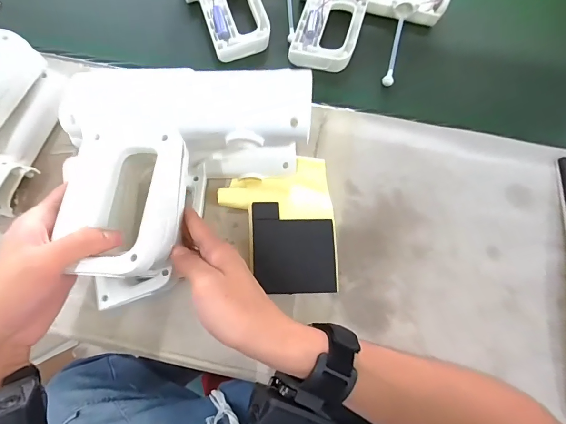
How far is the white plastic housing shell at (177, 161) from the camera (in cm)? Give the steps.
Edge pixels: (58, 119), (311, 119)
Physical span ≈ 21.6 cm
Span in pixels = 311 - 58 = 253 px
Focal length ≈ 350 px
Distance = focal length * physical span / span in pixels = 350 * 21.6 / 253 = 29.9 cm
